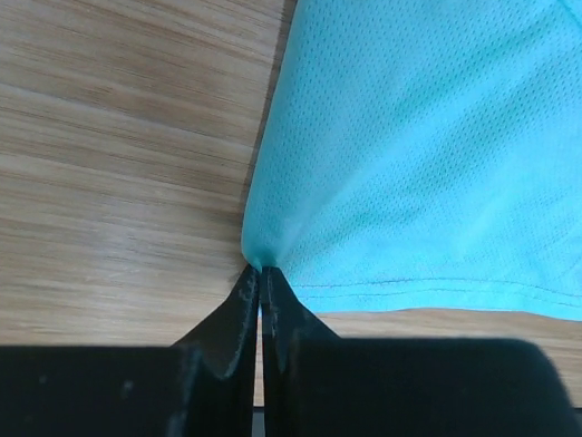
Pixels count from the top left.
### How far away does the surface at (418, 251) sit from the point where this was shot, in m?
0.156 meters

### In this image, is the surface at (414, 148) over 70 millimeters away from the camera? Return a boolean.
true

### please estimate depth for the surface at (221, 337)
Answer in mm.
85 millimeters

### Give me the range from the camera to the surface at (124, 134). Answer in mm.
107 millimeters

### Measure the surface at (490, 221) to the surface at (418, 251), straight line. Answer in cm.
2.6 centimeters

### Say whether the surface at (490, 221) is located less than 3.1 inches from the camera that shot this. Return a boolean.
false

